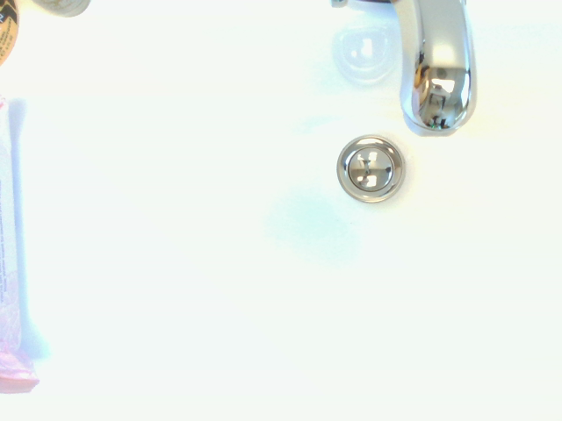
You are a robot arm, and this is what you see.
distance from camera to the drain, in m? Roughly is fine.
The scene depth at the drain is 0.51 m.

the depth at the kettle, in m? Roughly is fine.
I can't answer that: there isn't a kettle in the photo.

What's the depth to the spot at 131,399, in m? Roughly is fine.
The spot at 131,399 has a depth from the camera of 0.51 m.

